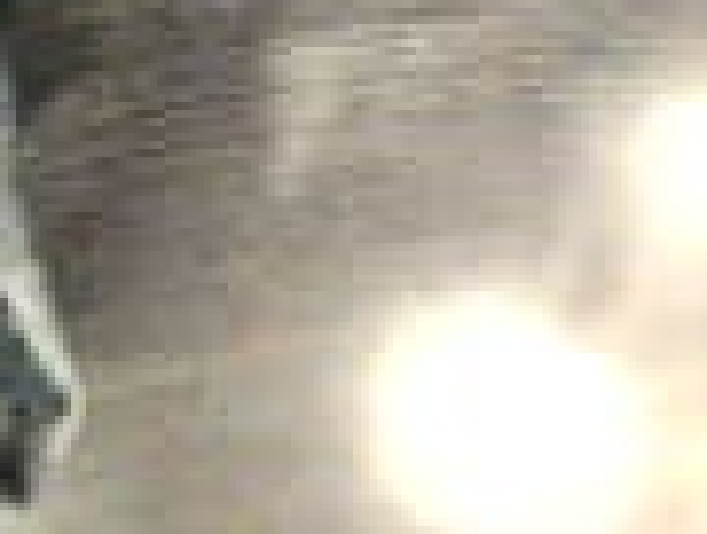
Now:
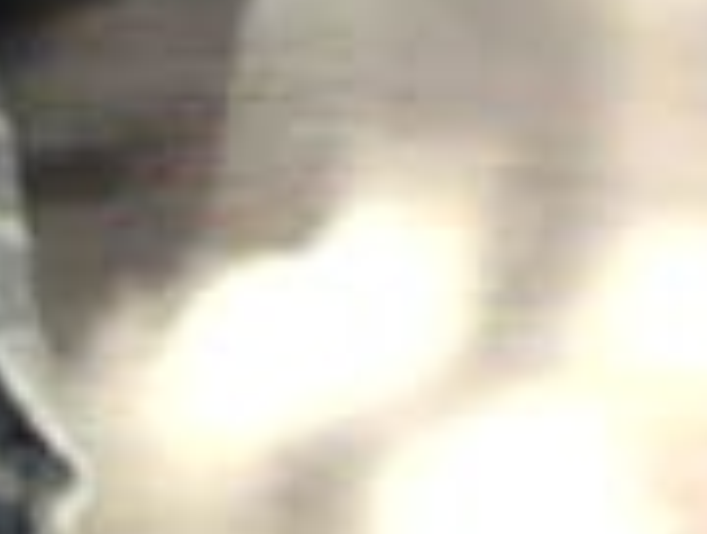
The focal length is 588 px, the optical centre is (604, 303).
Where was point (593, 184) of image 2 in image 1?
[370, 15]
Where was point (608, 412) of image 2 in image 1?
[496, 495]
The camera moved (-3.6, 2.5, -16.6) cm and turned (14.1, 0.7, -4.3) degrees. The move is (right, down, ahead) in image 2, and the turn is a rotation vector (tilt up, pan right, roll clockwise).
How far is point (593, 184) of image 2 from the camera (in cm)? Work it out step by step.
Same point in image 1: (370, 15)
Lens distortion: too large to triangulate
Depth: about 27.4 cm
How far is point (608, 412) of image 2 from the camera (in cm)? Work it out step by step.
Same point in image 1: (496, 495)
Lens distortion: small
With the camera's turn undone = (496, 495) rotated by (-14.1, -0.7, 4.3) degrees = (453, 663)
Shift in y = 663 - 412 = 251 px
Pixels from centre = 663 - 303 = 360 px
Depth = (focal length * move down - pixels from centre * move ahead) / shift = (588 * 2.5 - 360 * (-16.6)) / 251 = (1470 - (-5976)) / 251 = 7446 / 251 = 29.7 cm
